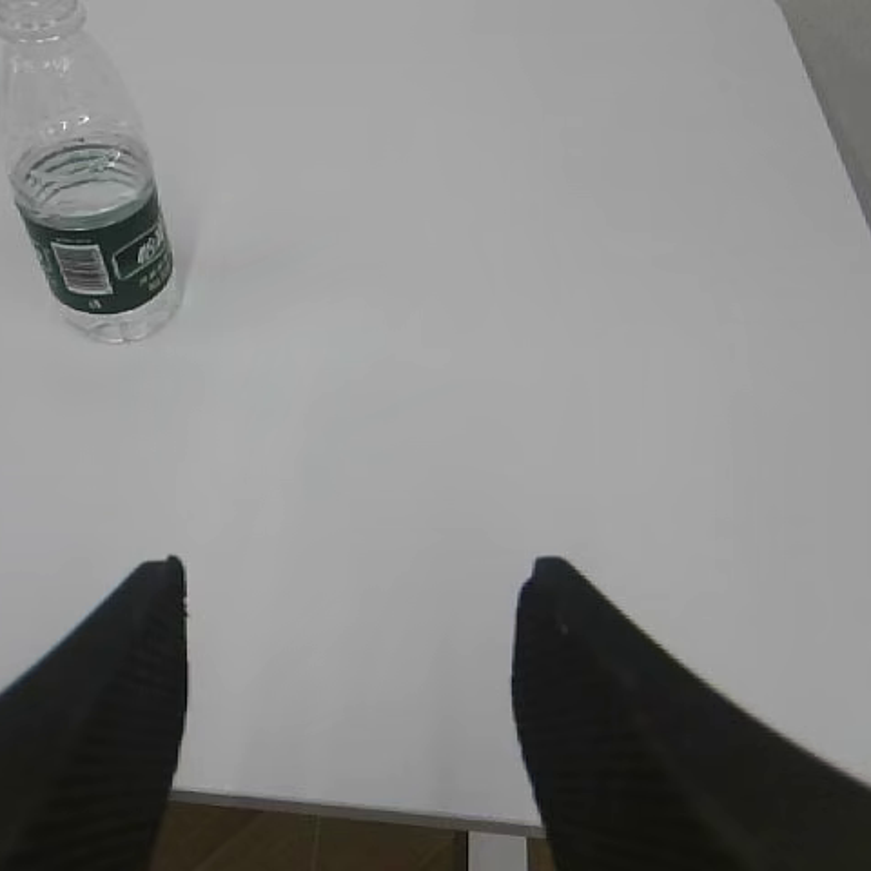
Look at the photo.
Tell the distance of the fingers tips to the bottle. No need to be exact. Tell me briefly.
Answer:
27 cm.
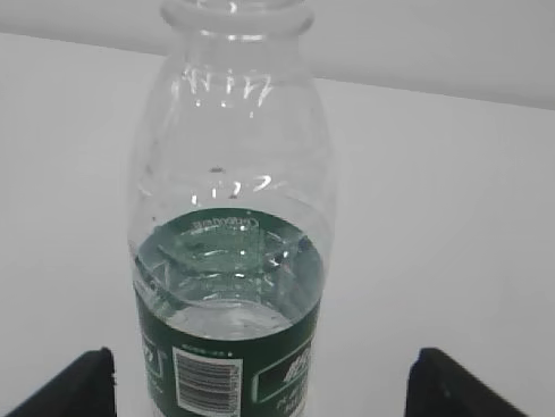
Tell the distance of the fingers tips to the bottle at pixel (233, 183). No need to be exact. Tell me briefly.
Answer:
23 cm.
